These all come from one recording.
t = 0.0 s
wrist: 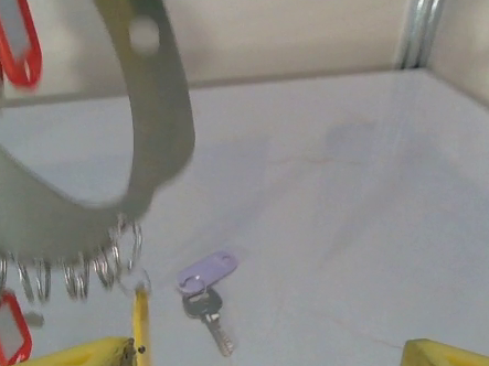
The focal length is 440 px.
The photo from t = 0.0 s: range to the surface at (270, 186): 388 mm
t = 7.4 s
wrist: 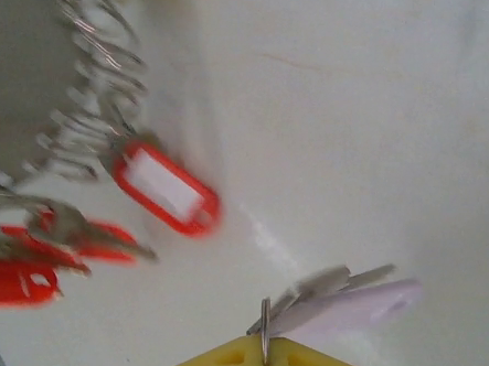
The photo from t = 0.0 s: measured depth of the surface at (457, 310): 280 mm
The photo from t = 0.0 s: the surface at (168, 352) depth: 251 mm
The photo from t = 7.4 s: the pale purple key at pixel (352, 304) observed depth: 140 mm
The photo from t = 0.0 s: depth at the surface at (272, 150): 438 mm
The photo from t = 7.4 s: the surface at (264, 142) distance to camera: 162 mm
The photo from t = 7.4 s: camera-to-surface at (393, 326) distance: 138 mm
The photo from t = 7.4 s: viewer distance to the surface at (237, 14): 167 mm
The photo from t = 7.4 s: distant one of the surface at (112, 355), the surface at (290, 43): the surface at (112, 355)
